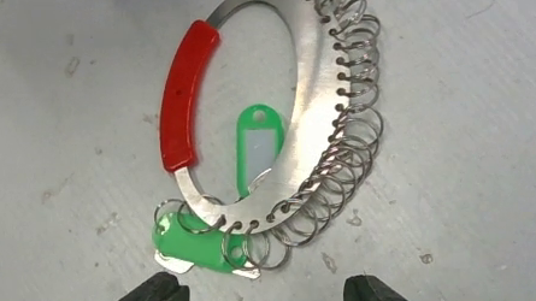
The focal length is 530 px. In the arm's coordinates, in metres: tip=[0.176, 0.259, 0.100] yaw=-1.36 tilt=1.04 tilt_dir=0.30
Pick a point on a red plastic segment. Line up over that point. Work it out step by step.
Red plastic segment: pixel (200, 41)
Spot straight below the gripper: (298, 294)
Gap right in the image ≈ -0.049 m
Gap up in the image ≈ 0.130 m
Image right, in the arm's axes = (cos(yaw), sin(yaw)) = (cos(-1.36), sin(-1.36)) = (0.209, -0.978)
Image up, in the arm's axes = (-sin(yaw), cos(yaw)) = (0.978, 0.209)
Move = gap right × image right + gap up × image up = -0.049 × (0.209, -0.978) + 0.130 × (0.978, 0.209) = (0.117, 0.075) m
Target = tip + move = (0.176, 0.259) + (0.117, 0.075) = (0.293, 0.334) m
Distance to move = √(0.117² + 0.075²) = 0.139 m
Lined up already (within 0.02 m)? 0.139 ≥ 0.02, so no
